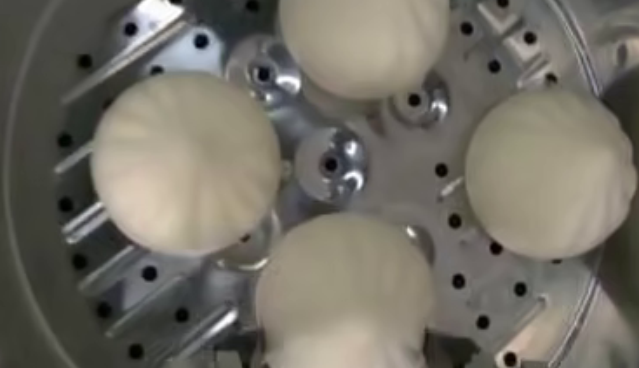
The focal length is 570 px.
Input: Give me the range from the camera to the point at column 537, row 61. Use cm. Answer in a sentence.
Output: The point at column 537, row 61 is at a depth of 28.2 centimetres.
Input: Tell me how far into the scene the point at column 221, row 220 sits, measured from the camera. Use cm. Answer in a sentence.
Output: The camera sees the point at column 221, row 220 at a depth of 22.6 centimetres.
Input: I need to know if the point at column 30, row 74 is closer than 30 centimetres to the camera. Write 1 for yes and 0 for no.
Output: 1
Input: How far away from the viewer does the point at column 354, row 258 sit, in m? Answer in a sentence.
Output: Relative to the camera, the point at column 354, row 258 sits at a depth of 0.237 metres.
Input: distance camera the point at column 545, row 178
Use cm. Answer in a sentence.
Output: The range from the camera to the point at column 545, row 178 is 24.4 centimetres.
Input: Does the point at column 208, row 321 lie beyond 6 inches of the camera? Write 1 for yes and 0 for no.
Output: 1
